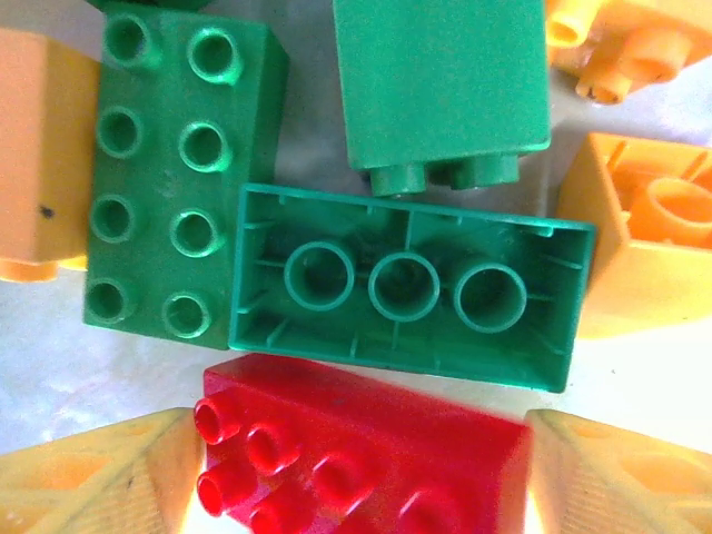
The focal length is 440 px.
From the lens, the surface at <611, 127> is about 95 mm away.
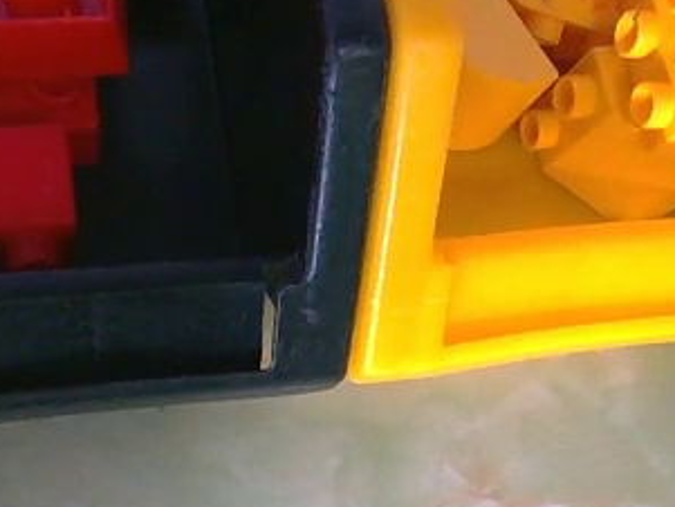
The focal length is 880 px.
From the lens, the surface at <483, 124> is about 201 mm away.
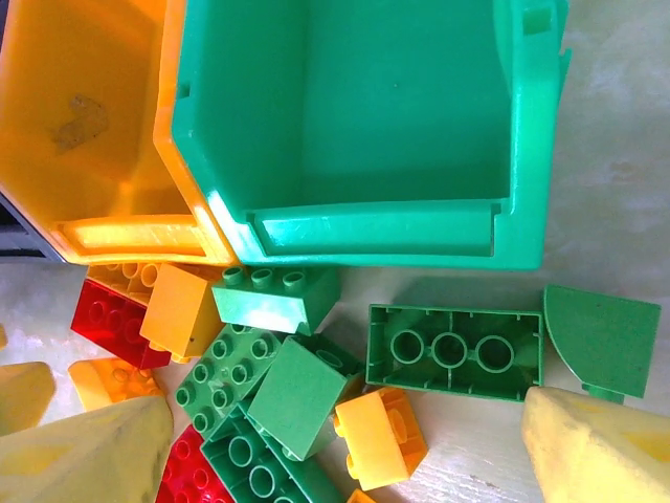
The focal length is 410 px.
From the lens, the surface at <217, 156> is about 153 mm away.
